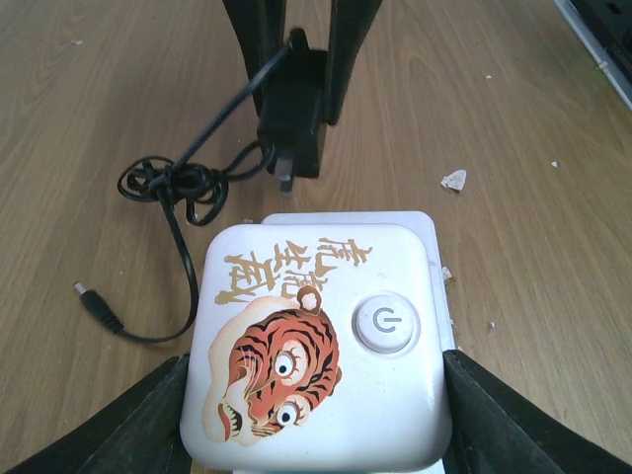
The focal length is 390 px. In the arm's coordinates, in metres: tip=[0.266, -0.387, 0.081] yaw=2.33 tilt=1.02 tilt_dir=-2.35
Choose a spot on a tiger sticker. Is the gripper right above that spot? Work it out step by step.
Tiger sticker: pixel (273, 355)
Spot straight below the gripper: (317, 380)
Gap right in the picture: about -0.009 m
Gap up in the picture: about 0.001 m
Picture right, in the arm's axes = (cos(yaw), sin(yaw)) = (cos(2.33), sin(2.33)) = (-0.688, 0.725)
Picture up, in the arm's axes = (-sin(yaw), cos(yaw)) = (-0.725, -0.688)
Move = gap right * picture right + gap up * picture up = -0.009 * (-0.688, 0.725) + 0.001 * (-0.725, -0.688) = (0.005, -0.007) m
New position = tip + move = (0.266, -0.387) + (0.005, -0.007) = (0.271, -0.394) m
Distance to move = sqrt(0.005^2 + (-0.007)^2) = 0.009 m
Lined up (within 0.02 m)? 0.009 < 0.02, so yes
